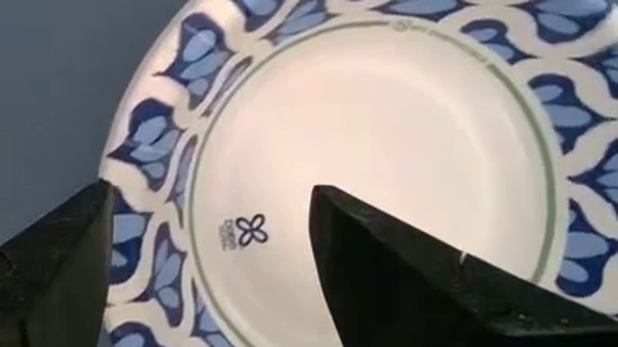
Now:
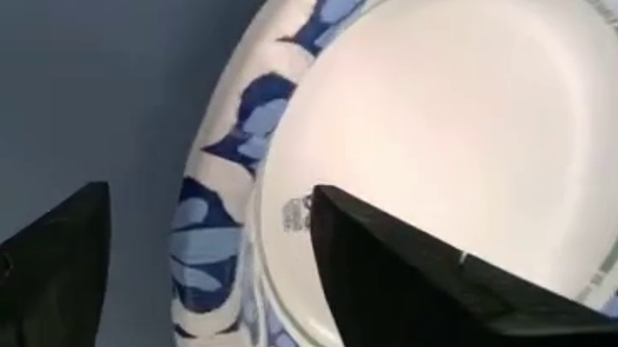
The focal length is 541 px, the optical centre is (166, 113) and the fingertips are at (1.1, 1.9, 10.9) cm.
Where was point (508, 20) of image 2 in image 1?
[392, 66]
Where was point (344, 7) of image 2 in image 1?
[201, 49]
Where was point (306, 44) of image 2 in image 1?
[175, 76]
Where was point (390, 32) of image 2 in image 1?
[288, 81]
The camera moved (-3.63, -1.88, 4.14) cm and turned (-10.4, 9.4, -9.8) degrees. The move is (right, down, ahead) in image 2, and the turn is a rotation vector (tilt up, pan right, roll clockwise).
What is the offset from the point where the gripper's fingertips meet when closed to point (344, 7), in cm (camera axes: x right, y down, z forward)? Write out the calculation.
In image 1: (201, 49)
Lens distortion: small
With the camera's turn undone = (201, 49) rotated by (10.4, -9.4, 9.8) degrees = (131, -54)
Parallax in x = 131 - 344 = -213 px
Pixels from centre = 131 - 166 = -35 px
Depth = (focal length * move right - pixels from centre * move ahead) / parallax = (541 * (-3.63) - (-35) * 4.14) / (-213) = (-1963.83 - (-144.9)) / (-213) = -1818.93 / (-213) = 8.5 cm
Right of the camera = (x - centre x) * depth / focal length = (344 - 166) * 8.5 / 541 = 2.8 cm
Down from the camera = (y - centre y) * depth / focal length = (7 - 113) * 8.5 / 541 = -1.7 cm
From the fingertips = (right, down, depth) - fingertips = (2.8, -1.7, 8.5) - (1.1, 1.9, 10.9) = (1.7, -3.6, -2.4) cm
Between the fingers? no
